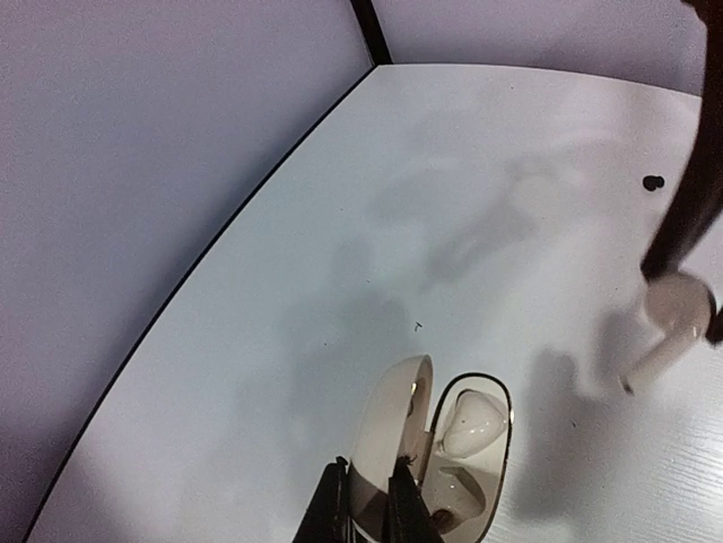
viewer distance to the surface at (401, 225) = 17.3 inches
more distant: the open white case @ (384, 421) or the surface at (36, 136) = the surface at (36, 136)
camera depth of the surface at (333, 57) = 26.4 inches
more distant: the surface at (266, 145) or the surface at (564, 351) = the surface at (266, 145)
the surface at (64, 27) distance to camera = 12.1 inches
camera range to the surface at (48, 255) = 14.9 inches
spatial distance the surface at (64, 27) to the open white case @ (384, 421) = 20.7 inches
